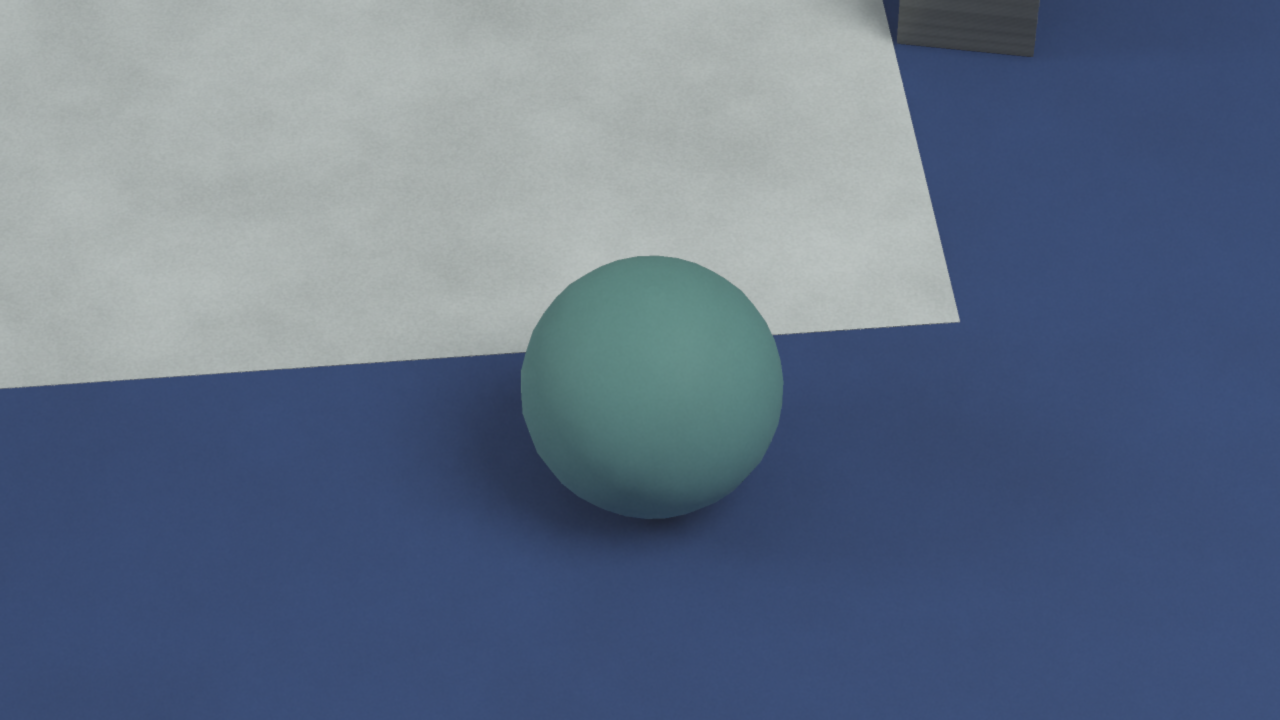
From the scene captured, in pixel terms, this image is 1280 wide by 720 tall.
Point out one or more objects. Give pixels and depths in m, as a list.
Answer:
- ball (651, 387): 0.936 m

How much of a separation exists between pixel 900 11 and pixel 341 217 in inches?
5.86

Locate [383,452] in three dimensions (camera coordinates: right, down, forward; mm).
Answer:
(-57, 21, 989)

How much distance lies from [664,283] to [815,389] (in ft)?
0.235

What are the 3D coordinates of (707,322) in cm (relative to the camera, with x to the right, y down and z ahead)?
(1.4, -0.8, 94.3)

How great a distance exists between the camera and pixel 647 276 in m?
0.949

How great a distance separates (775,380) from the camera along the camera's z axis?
0.954 meters

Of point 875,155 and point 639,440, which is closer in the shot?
point 639,440

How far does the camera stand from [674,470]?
943 mm

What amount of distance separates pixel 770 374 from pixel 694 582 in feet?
0.160

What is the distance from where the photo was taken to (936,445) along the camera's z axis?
3.259 feet

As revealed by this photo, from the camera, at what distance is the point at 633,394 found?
3.073 feet

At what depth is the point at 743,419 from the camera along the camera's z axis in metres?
0.945

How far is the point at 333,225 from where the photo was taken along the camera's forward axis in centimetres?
104.3

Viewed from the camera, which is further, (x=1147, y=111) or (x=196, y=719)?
(x=1147, y=111)

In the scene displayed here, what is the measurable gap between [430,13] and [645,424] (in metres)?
0.197

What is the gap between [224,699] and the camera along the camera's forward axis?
0.936 metres

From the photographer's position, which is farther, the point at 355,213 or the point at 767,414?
the point at 355,213
